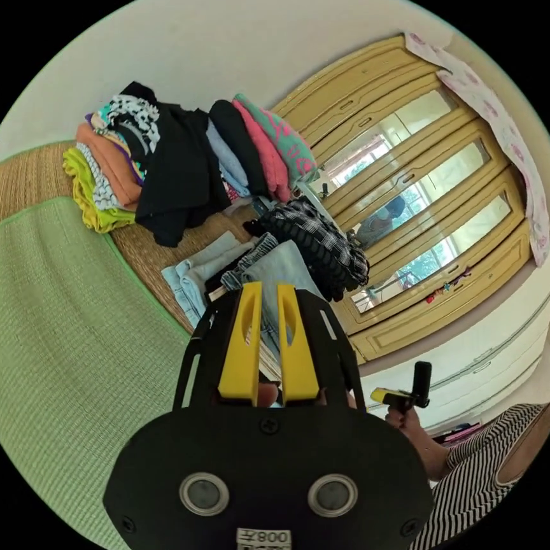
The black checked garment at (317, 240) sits 52.8 centimeters from the camera.
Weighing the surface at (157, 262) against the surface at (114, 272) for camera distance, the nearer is the surface at (114, 272).
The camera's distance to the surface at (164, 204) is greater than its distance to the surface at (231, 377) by 16.4 centimeters.
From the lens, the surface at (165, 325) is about 24.9 centimeters away.
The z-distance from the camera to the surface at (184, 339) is 25.9 centimeters.
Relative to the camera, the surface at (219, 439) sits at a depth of 3.8 centimeters.
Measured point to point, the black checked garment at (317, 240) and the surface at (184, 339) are 44.0 centimeters apart.
